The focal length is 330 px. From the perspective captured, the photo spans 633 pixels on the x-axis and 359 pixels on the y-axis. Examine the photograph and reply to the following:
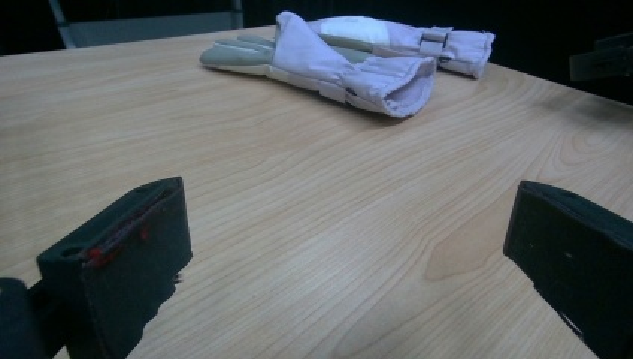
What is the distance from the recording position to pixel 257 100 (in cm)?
30.7

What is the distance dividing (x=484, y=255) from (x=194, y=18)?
4.565 ft

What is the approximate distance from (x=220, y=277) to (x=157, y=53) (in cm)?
36.3

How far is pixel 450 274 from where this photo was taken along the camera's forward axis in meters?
0.16

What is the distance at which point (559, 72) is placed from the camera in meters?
0.43

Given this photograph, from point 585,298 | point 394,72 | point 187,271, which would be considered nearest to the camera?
point 585,298

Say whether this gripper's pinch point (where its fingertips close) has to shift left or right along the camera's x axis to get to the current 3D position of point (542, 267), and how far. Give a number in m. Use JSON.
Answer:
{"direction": "right", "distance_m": 0.046}

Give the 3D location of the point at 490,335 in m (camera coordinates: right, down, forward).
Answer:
(0.073, 0.065, 0.135)

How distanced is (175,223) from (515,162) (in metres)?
0.25

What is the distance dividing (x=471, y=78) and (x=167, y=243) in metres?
0.41

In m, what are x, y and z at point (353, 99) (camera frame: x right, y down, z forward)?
(0.032, -0.071, 0.285)

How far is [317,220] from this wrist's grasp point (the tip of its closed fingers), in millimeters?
73

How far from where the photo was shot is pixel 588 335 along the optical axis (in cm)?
6.7

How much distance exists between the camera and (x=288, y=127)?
0.880 ft

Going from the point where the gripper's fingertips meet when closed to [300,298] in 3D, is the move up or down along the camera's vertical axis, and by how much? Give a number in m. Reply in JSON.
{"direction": "down", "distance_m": 0.045}

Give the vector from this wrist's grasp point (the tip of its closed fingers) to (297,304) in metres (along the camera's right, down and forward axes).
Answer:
(-0.018, 0.047, 0.028)

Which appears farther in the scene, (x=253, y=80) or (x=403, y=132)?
(x=253, y=80)

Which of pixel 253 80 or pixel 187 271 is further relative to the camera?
pixel 253 80

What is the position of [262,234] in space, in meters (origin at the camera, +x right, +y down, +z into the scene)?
(-0.029, 0.029, 0.173)

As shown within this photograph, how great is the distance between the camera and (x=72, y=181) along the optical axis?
0.649 feet

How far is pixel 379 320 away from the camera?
0.14 metres

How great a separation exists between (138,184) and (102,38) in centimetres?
133.1

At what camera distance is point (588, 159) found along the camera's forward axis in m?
0.26

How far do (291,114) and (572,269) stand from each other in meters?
0.24

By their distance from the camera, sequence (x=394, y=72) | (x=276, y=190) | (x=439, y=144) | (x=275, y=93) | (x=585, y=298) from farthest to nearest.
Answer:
(x=275, y=93), (x=394, y=72), (x=439, y=144), (x=276, y=190), (x=585, y=298)

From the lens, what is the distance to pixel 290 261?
0.526 feet

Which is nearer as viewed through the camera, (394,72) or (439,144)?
(439,144)
